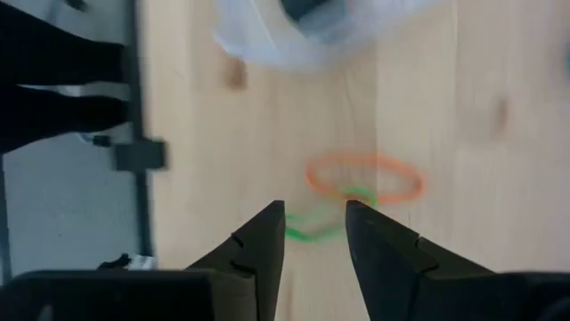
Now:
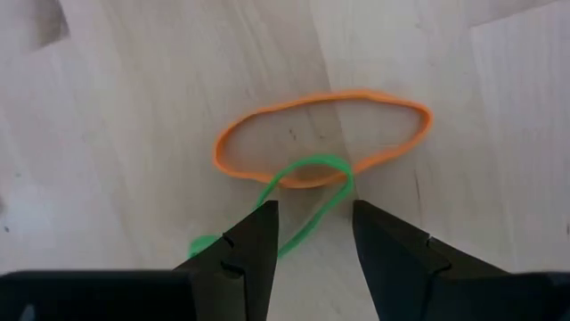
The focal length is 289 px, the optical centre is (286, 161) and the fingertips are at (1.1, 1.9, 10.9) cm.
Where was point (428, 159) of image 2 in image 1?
[418, 205]
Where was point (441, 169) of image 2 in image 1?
[423, 212]
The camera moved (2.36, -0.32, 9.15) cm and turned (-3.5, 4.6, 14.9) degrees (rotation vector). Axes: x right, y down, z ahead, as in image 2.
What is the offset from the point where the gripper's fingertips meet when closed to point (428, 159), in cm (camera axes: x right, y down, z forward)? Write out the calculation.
In image 1: (418, 205)
Lens distortion: small
With the camera's turn undone = (418, 205) rotated by (3.5, -4.6, -14.9) degrees = (395, 155)
Parallax in x = 395 − 428 = -33 px
Pixels from centre = 395 − 286 = 109 px
Depth = (focal length × move right − pixels from centre × move ahead) ÷ parallax = (289 × 2.36 − 109 × 9.15) ÷ (-33) = (682.04 − 997.35) ÷ (-33) = -315.31 ÷ (-33) = 9.6 cm
Right of the camera = (x − centre x) × depth ÷ focal length = (428 − 286) × 9.6 ÷ 289 = 4.7 cm
Down from the camera = (y − centre y) × depth ÷ focal length = (159 − 161) × 9.6 ÷ 289 = -0.1 cm
From the fingertips = (right, down, depth) − fingertips = (4.7, -0.1, 9.6) − (1.1, 1.9, 10.9) = (3.6, -2.0, -1.3) cm
Would the fingertips close on that exact spot? no
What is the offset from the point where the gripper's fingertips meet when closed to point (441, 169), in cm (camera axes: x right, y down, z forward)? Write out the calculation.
In image 1: (423, 212)
Lens distortion: small
With the camera's turn undone = (423, 212) rotated by (3.5, -4.6, -14.9) degrees = (401, 160)
Parallax in x = 401 − 441 = -40 px
Pixels from centre = 401 − 286 = 115 px
Depth = (focal length × move right − pixels from centre × move ahead) ÷ parallax = (289 × 2.36 − 115 × 9.15) ÷ (-40) = (682.04 − 1052.25) ÷ (-40) = -370.21 ÷ (-40) = 9.3 cm
Right of the camera = (x − centre x) × depth ÷ focal length = (441 − 286) × 9.3 ÷ 289 = 5.0 cm
Down from the camera = (y − centre y) × depth ÷ focal length = (169 − 161) × 9.3 ÷ 289 = 0.3 cm
From the fingertips = (right, down, depth) − fingertips = (5.0, 0.3, 9.3) − (1.1, 1.9, 10.9) = (3.9, -1.6, -1.6) cm
Would the fingertips close on that exact spot? no
